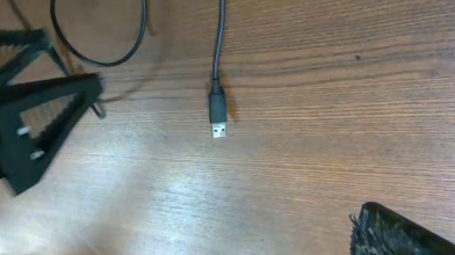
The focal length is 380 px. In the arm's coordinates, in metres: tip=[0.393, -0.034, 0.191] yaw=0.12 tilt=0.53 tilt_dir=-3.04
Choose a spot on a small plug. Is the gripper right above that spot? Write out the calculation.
Small plug: pixel (218, 106)
Going straight down, the gripper lands at: (330, 28)
Offset right in the image ≈ -0.076 m
Offset up in the image ≈ -0.076 m
Image right, in the arm's axes = (cos(yaw), sin(yaw)) = (cos(0.12), sin(0.12)) = (0.993, 0.120)
Image up, in the arm's axes = (-sin(yaw), cos(yaw)) = (-0.120, 0.993)
Move = offset right × image right + offset up × image up = -0.076 × (0.993, 0.120) + (-0.076) × (-0.120, 0.993) = (-0.066, -0.085) m
Target = tip + move = (0.393, -0.034) + (-0.066, -0.085) = (0.327, -0.119) m
Distance to move = √((-0.066)² + (-0.085)²) = 0.108 m
Lined up (within 0.02 m)? 0.108 ≥ 0.02, so no
